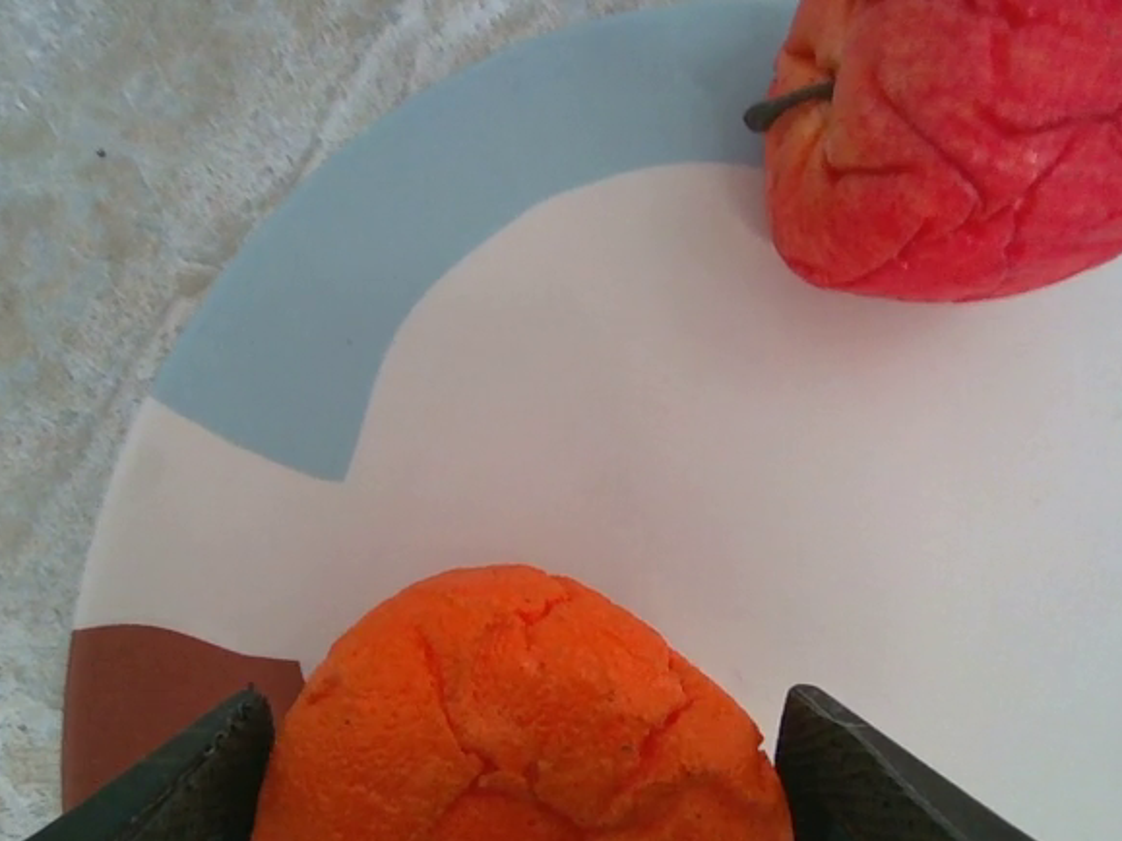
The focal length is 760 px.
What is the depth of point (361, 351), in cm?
12.6
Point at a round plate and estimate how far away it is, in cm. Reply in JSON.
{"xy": [673, 427], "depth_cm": 13.3}
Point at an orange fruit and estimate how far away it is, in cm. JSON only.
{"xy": [518, 756], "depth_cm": 7.3}
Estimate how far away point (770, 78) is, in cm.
14.4
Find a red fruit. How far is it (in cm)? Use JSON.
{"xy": [954, 136], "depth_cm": 9.3}
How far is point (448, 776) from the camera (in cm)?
7.3
